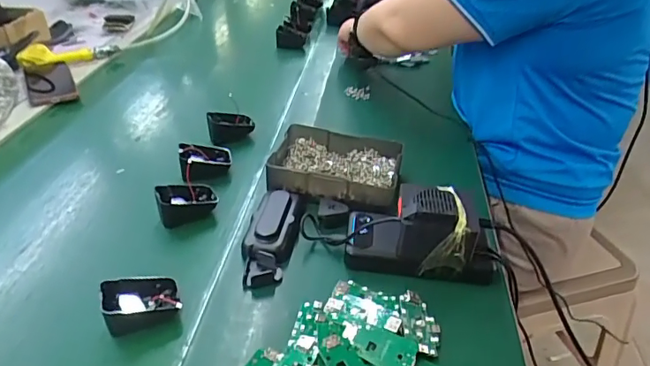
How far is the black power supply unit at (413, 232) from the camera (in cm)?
51.0
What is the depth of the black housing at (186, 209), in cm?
58.7
